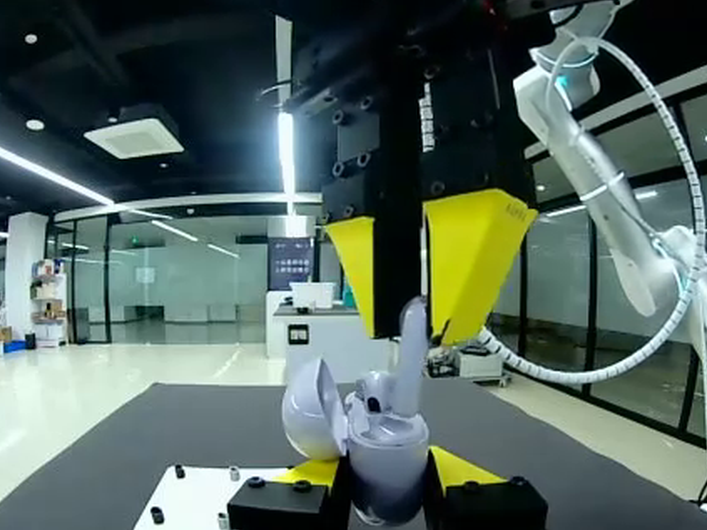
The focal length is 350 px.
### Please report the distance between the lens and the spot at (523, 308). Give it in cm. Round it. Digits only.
316

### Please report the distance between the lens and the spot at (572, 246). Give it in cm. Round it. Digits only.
258

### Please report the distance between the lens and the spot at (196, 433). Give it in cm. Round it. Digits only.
41

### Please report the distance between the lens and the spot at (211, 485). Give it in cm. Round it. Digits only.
27

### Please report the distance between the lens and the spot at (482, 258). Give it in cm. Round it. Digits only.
7

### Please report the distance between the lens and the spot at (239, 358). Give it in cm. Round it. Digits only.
384

